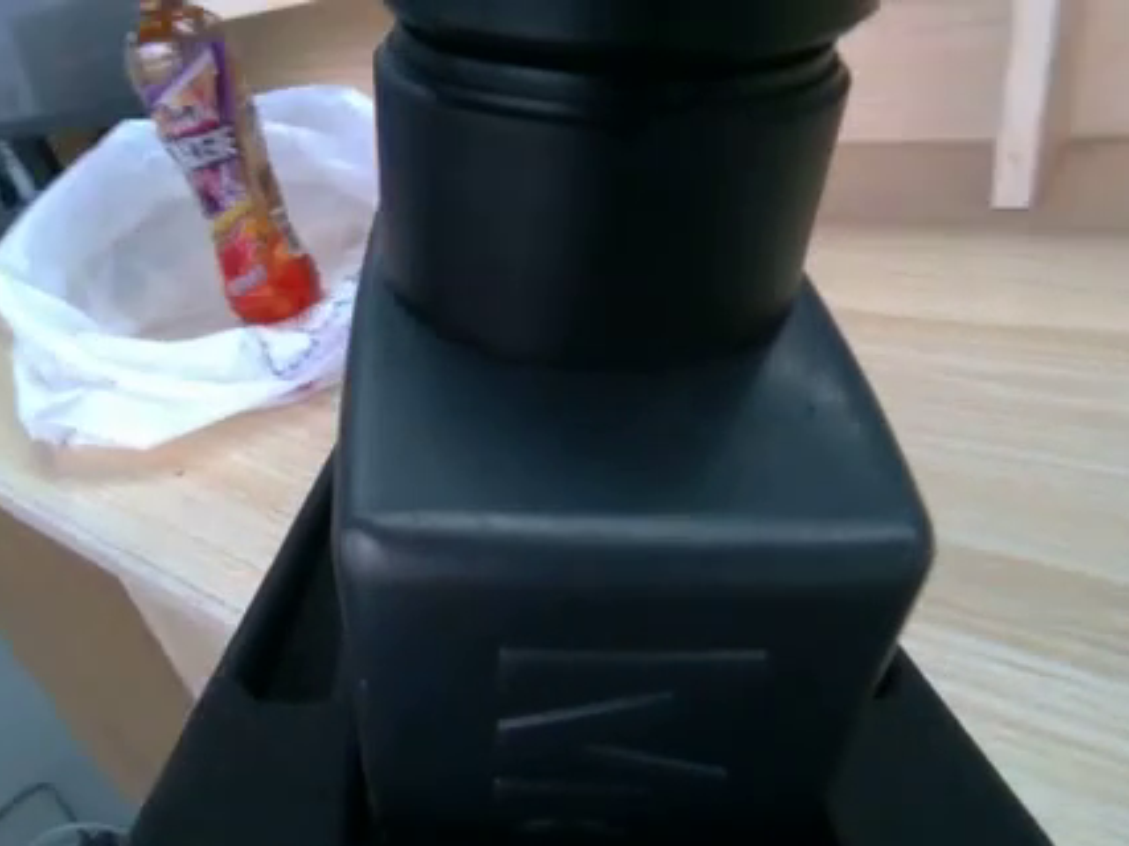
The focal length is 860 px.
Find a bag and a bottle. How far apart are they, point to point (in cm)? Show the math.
Bag: at (141, 360), depth: about 49.7 cm
Bottle: at (181, 67), depth: about 49.5 cm
Difference across the image: about 17.2 cm
Depth difference = 49.7 - 49.5 = 0.2 cm
Distance = sqrt(difference across the image^2 + depth difference^2) = sqrt(17.2^2 + 0.2^2) = 17.2 cm
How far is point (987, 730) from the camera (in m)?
0.23
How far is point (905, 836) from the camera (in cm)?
6.8
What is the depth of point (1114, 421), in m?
0.30
